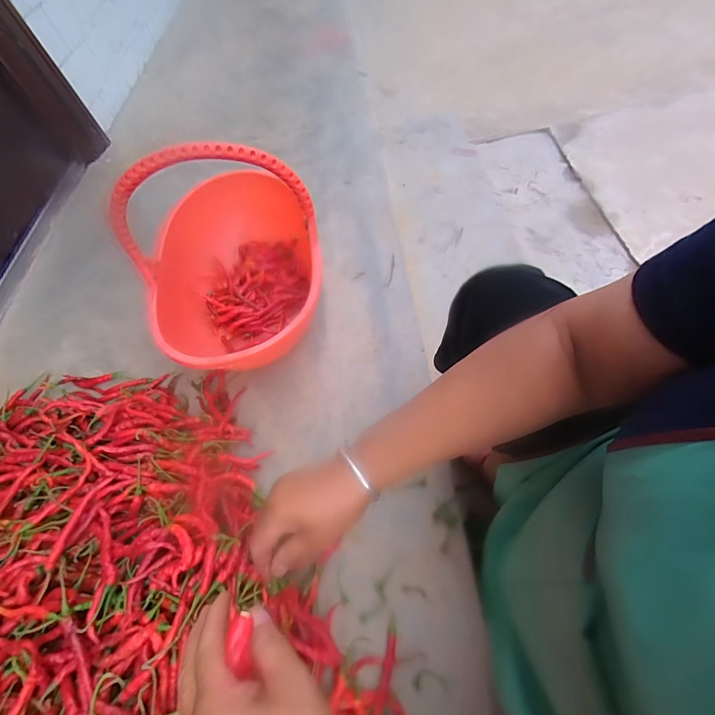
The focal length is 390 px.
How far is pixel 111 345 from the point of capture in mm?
879

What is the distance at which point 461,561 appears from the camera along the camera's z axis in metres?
0.55

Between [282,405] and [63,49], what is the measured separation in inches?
71.18

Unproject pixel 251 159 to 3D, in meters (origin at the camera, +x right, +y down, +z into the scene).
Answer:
(-0.171, -0.318, 0.620)

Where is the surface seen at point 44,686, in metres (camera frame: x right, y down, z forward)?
(-0.392, 0.413, 0.483)

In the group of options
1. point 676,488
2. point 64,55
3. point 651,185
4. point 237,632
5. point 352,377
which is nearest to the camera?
point 676,488

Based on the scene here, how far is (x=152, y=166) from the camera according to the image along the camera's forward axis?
598 millimetres

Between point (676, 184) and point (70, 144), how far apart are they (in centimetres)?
210.1

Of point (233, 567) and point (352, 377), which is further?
point (352, 377)

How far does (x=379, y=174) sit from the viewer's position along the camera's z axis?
1276mm

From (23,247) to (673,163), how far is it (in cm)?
206.5

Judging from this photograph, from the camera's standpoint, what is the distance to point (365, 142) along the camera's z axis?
135.2 centimetres

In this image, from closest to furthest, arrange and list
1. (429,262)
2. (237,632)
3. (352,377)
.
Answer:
(237,632) < (352,377) < (429,262)

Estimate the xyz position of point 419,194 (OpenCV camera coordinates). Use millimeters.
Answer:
(199, -521, 1229)

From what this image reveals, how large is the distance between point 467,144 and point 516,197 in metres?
0.35

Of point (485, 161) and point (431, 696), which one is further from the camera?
point (485, 161)

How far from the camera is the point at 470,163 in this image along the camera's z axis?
4.465 ft

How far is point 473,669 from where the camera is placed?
0.49 meters

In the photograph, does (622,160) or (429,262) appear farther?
(622,160)

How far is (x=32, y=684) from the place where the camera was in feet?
1.57

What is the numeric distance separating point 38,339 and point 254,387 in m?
0.66

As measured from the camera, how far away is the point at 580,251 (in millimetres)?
1202

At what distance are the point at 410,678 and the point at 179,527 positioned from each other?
364mm
